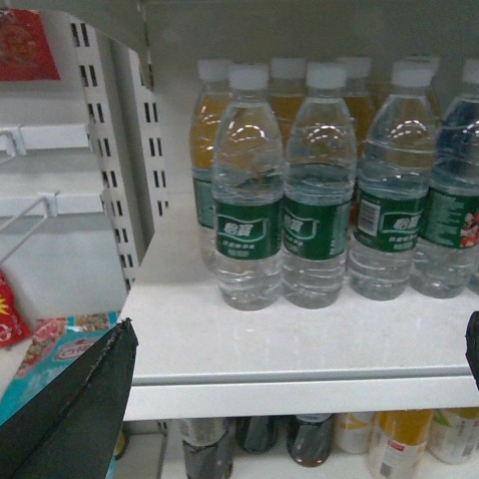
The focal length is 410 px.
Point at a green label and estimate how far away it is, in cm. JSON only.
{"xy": [315, 227], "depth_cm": 35.2}
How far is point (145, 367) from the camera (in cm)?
33.7
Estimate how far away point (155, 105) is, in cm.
55.3
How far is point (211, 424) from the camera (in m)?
0.470
